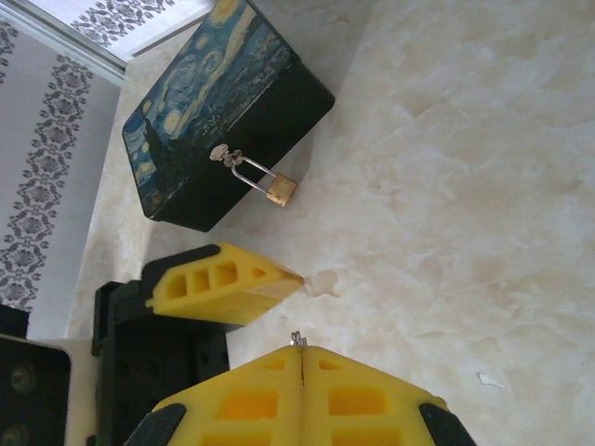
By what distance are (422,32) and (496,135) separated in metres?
0.140

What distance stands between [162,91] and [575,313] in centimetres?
47.8

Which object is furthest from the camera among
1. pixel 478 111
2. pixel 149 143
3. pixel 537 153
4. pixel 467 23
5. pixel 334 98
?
pixel 149 143

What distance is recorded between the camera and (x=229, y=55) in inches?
15.55

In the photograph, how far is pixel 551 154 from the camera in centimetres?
27.4

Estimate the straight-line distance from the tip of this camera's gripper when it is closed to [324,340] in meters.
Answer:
0.265

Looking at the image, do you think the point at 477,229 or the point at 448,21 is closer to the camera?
the point at 477,229

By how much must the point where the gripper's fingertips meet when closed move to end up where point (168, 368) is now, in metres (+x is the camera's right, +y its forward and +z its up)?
(-0.062, 0.079, -0.032)

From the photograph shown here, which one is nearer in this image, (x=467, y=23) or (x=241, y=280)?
(x=241, y=280)

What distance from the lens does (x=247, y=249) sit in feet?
1.416

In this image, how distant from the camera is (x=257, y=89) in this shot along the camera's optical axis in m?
0.354

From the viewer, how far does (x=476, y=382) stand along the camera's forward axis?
267 millimetres

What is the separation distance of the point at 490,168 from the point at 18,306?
2.482 ft

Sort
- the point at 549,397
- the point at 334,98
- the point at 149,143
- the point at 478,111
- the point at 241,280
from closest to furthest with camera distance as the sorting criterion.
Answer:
the point at 241,280 < the point at 549,397 < the point at 478,111 < the point at 334,98 < the point at 149,143

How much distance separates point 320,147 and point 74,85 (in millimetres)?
606

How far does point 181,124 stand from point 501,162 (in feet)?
1.082

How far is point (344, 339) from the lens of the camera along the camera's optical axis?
0.335m

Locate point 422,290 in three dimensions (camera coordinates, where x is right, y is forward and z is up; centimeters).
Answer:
(10.5, 30.6, -5.3)

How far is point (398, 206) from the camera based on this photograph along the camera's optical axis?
336mm

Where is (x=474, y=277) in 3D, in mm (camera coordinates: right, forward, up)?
(139, 285, -40)

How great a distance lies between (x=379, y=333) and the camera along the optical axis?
31.8 centimetres

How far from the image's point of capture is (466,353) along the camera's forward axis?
10.86 inches

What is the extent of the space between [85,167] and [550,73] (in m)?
0.777

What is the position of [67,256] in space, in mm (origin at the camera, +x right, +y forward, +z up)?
(-447, 704, -58)

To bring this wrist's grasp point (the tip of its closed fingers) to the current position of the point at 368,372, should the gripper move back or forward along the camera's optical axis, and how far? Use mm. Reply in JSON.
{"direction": "back", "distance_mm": 17}

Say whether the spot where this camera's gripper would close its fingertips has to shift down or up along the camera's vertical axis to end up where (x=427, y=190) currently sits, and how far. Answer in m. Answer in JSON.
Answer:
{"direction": "up", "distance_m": 0.068}

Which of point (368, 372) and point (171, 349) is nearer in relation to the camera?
point (368, 372)
